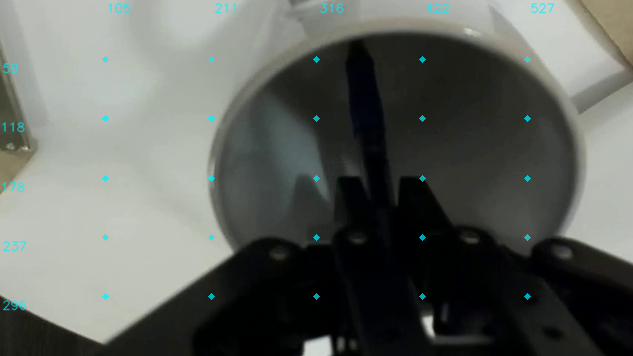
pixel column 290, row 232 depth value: 0.17 m
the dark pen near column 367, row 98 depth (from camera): 0.19 m
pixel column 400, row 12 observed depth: 0.11 m
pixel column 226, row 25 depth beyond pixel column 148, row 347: 0.15 m
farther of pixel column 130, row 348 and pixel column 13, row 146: pixel column 13, row 146
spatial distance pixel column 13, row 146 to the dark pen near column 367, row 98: 0.18 m
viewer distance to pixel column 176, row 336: 0.09 m
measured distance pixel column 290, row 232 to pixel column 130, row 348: 0.08 m
